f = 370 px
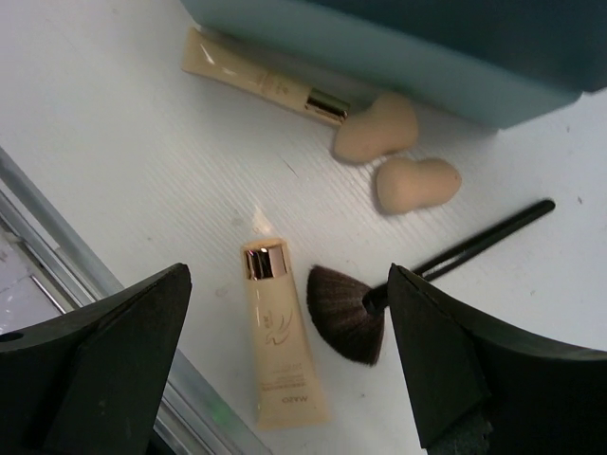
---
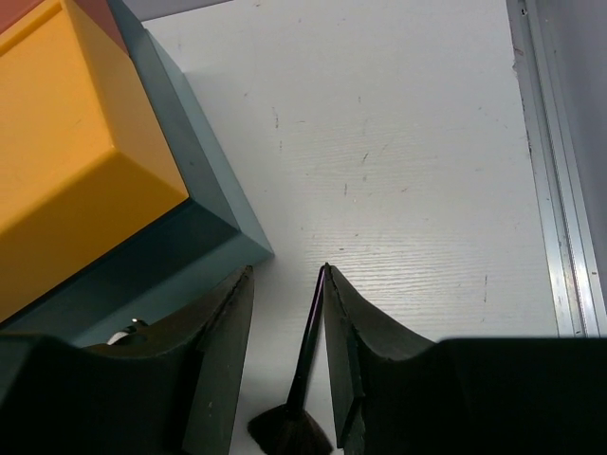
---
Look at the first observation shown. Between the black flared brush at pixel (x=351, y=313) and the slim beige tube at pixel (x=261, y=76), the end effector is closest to the black flared brush.
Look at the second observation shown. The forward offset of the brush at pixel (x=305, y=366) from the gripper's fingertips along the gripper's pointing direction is five centimetres.
